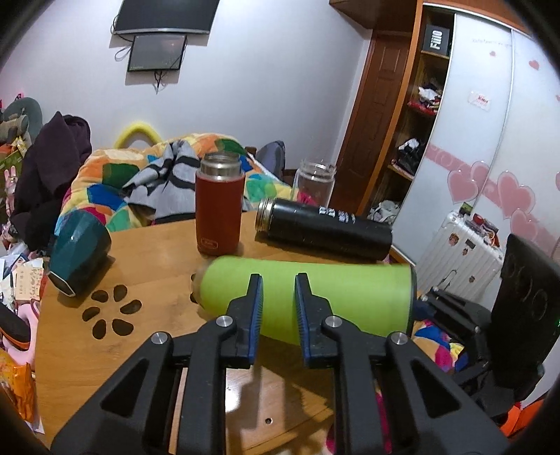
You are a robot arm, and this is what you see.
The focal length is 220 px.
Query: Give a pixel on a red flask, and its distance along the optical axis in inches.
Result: (219, 207), 9.5 inches
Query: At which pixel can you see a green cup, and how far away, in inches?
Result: (350, 298), 4.6 inches
